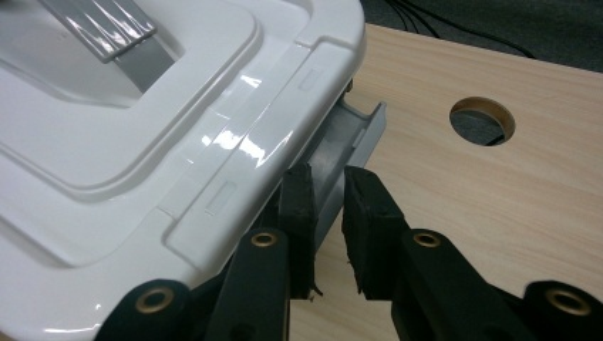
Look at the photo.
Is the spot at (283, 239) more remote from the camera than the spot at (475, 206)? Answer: no
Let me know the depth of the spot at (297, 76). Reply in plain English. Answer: The depth of the spot at (297, 76) is 0.127 m.
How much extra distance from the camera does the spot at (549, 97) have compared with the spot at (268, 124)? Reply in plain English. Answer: The extra depth of the spot at (549, 97) over the spot at (268, 124) is 0.146 m.
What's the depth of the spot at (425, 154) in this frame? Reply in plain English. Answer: The spot at (425, 154) is at a depth of 0.241 m.
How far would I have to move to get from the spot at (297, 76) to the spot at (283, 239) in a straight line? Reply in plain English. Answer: The vector from the spot at (297, 76) to the spot at (283, 239) has a length of 0.079 m.
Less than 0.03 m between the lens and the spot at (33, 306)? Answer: no
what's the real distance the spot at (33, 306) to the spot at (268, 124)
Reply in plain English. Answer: The distance separating the spot at (33, 306) and the spot at (268, 124) is roughly 0.084 m.
